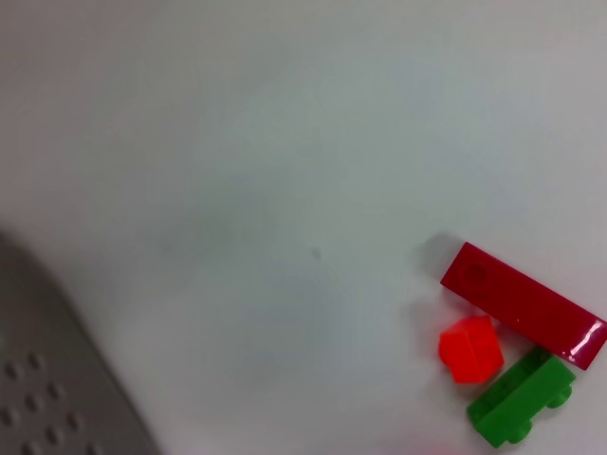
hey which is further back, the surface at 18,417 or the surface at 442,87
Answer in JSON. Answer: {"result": "surface at 442,87"}
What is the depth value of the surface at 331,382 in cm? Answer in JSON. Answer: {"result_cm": 19.1}
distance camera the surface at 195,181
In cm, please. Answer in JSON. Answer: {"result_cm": 19.6}
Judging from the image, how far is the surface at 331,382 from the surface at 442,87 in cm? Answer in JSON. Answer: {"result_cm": 10.1}
